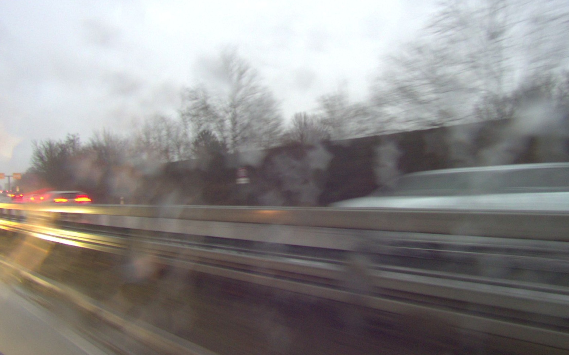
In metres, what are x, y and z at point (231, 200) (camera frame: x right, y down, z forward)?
(-4.42, 1.88, 30.68)

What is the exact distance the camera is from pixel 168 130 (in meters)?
41.2

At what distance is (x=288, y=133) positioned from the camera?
32.1 metres

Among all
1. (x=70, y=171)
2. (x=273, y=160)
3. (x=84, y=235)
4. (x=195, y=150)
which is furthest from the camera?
(x=70, y=171)

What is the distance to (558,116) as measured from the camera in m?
19.2

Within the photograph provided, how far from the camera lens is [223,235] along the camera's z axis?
11889 millimetres

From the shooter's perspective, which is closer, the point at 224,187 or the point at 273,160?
the point at 273,160

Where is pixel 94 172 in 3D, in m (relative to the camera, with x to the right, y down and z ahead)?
(-26.82, -0.74, 52.50)

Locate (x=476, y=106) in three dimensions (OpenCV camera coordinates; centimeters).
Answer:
(1271, -457, 2381)

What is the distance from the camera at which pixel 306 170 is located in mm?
25643

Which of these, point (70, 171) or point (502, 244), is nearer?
point (502, 244)

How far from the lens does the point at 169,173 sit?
1689 inches

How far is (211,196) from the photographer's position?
110ft

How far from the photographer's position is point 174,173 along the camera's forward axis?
141 feet

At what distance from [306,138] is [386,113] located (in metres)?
6.91

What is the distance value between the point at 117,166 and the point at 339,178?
150 feet

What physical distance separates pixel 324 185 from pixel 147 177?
85.8 ft

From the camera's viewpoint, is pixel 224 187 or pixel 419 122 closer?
pixel 419 122

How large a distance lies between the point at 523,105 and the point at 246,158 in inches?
969

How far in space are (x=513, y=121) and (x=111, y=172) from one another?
5083 centimetres

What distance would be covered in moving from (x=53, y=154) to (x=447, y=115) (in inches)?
3271

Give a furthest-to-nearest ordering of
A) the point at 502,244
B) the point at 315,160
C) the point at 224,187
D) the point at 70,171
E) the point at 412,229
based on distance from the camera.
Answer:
1. the point at 70,171
2. the point at 224,187
3. the point at 315,160
4. the point at 412,229
5. the point at 502,244

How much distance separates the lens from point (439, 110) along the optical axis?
19143 mm
